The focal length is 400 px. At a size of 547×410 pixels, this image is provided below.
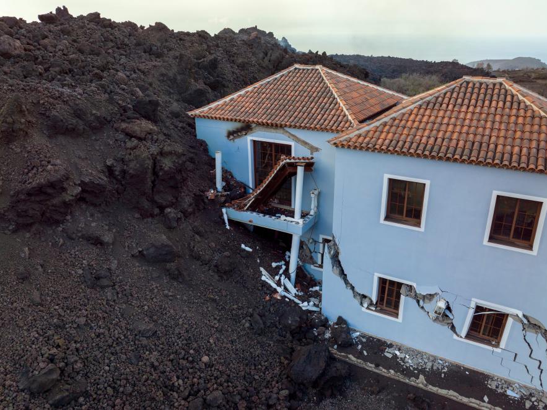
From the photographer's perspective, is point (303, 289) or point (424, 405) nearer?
point (424, 405)

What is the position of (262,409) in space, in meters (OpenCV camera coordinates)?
(-0.28, 5.12, 9.93)

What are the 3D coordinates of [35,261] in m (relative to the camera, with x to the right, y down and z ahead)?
(-6.20, 1.48, 10.41)

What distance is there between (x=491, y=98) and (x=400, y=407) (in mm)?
8695

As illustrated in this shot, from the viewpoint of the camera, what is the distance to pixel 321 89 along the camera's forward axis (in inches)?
618

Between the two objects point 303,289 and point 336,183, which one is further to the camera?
point 303,289

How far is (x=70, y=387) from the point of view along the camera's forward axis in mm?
8592

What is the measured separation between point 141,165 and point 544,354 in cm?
1281

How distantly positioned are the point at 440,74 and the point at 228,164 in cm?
4195

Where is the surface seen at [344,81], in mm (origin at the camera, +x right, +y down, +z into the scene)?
(3031, -5255, 16845)

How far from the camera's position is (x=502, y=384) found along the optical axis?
35.4 feet

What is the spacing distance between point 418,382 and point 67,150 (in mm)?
12483

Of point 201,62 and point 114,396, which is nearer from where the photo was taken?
point 114,396

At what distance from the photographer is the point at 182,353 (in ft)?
33.6

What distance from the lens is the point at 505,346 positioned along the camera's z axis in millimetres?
10554

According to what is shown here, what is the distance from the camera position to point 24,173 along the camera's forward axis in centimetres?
1121

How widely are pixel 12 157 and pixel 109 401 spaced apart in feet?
24.2

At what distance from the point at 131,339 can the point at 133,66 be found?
43.6 ft

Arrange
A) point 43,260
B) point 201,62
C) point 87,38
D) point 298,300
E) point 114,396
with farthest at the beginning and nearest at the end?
1. point 201,62
2. point 87,38
3. point 298,300
4. point 43,260
5. point 114,396

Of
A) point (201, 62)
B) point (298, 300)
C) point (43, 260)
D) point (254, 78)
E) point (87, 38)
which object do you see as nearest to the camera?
point (43, 260)

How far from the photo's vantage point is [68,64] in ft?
52.1

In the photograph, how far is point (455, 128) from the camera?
10218 millimetres

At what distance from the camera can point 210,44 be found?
86.5 ft
